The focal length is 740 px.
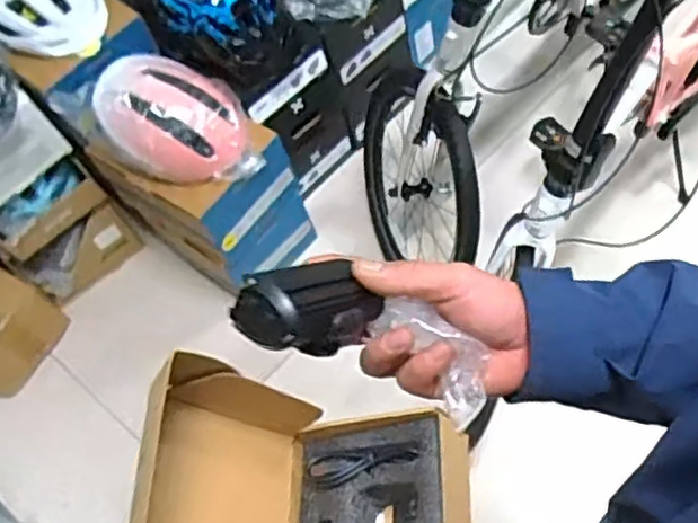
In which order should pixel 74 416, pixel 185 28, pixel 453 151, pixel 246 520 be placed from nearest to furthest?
pixel 246 520
pixel 453 151
pixel 185 28
pixel 74 416

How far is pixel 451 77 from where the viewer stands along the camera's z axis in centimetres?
132.7

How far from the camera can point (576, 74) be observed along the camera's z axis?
6.147ft

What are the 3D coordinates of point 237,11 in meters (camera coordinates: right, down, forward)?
(-0.198, -0.467, 1.512)

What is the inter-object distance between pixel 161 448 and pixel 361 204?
1.440 metres

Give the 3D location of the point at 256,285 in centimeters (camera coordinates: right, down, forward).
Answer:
(-4.7, 1.4, 41.2)

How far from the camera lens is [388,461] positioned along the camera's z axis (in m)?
0.444

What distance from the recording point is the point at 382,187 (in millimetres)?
1712

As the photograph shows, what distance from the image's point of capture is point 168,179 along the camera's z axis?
57.58 inches

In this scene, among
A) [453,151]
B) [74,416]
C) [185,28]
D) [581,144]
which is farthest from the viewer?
[74,416]

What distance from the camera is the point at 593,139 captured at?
98.8 centimetres

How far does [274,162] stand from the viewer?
1541 mm

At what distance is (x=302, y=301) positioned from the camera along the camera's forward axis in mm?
418

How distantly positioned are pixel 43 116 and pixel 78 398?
1.874 feet

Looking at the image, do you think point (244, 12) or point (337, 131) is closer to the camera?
point (244, 12)

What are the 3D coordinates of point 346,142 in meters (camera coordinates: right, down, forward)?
(0.005, -0.277, 1.813)

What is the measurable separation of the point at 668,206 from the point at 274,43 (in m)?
0.958

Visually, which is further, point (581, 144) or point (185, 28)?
point (185, 28)

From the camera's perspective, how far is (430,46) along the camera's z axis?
6.178 feet

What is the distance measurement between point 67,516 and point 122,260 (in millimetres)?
562

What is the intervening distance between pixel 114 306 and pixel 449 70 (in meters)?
0.925

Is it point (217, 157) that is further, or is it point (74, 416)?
point (74, 416)

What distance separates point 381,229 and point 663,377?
131.2 cm
